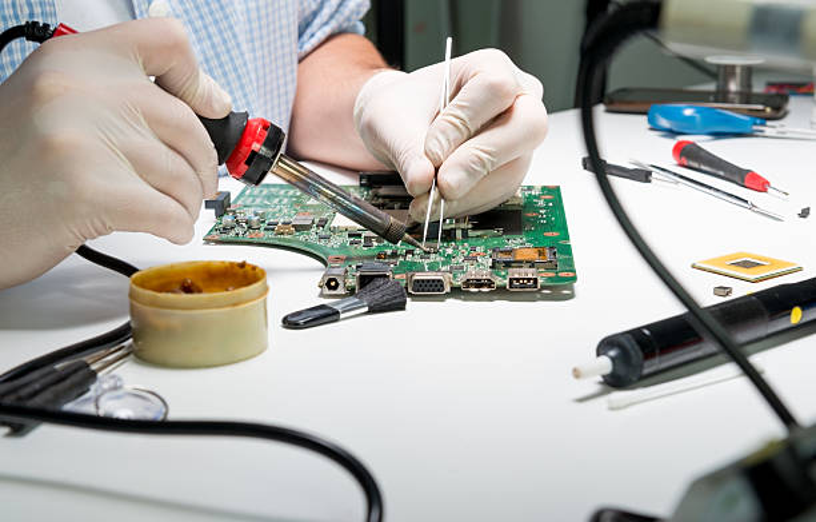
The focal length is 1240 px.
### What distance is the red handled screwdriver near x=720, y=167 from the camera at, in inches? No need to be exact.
roughly 28 in

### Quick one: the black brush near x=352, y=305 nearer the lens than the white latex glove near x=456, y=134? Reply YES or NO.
YES

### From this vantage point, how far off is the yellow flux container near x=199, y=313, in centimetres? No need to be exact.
roughly 46 cm

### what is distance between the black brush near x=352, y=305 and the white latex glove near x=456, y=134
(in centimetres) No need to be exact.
roughly 13 cm

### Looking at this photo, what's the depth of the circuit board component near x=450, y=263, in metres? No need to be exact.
roughly 0.55 m

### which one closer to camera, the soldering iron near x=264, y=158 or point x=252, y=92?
the soldering iron near x=264, y=158

